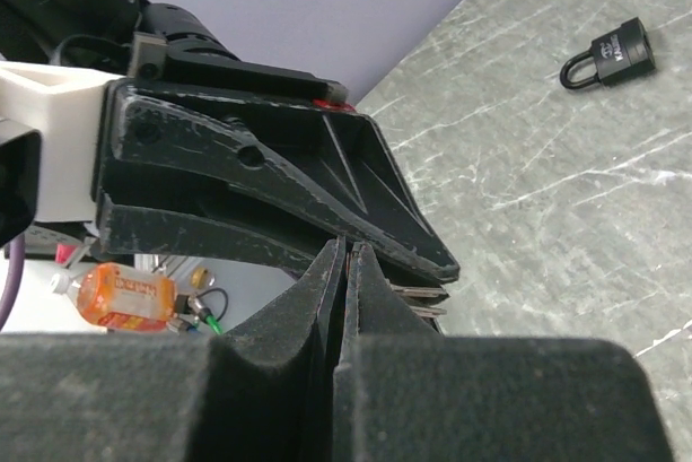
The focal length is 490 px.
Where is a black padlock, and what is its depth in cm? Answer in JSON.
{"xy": [621, 52], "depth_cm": 47.6}
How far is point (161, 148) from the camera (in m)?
0.16
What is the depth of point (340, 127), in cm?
20.0
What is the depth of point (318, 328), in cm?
8.1
